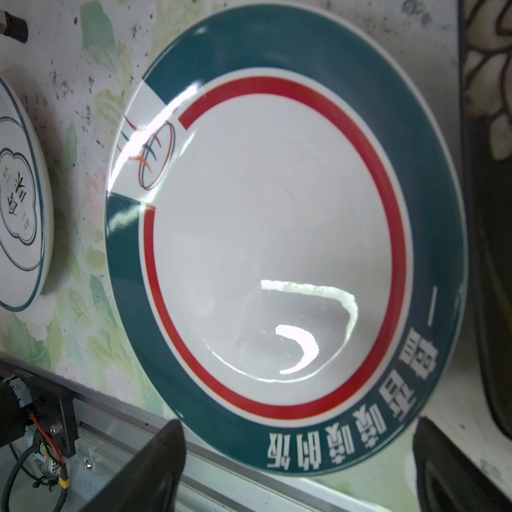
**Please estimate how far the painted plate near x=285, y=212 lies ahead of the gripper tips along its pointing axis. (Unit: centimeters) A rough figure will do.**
The painted plate near x=285, y=212: 8 cm.

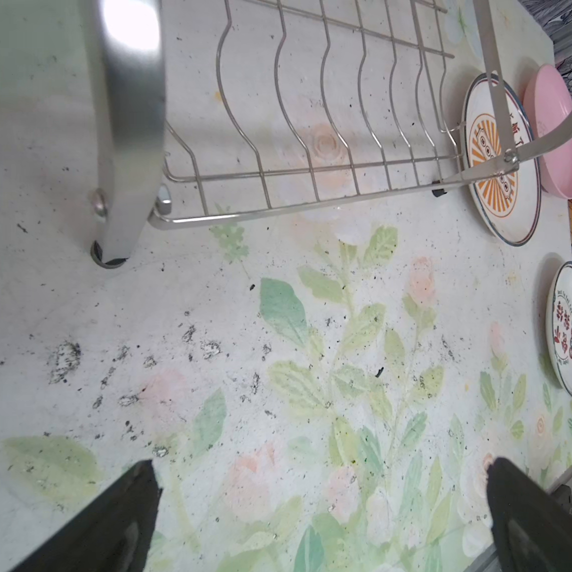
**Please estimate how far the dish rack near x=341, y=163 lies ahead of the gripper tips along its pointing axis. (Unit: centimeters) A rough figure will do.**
The dish rack near x=341, y=163: 23 cm.

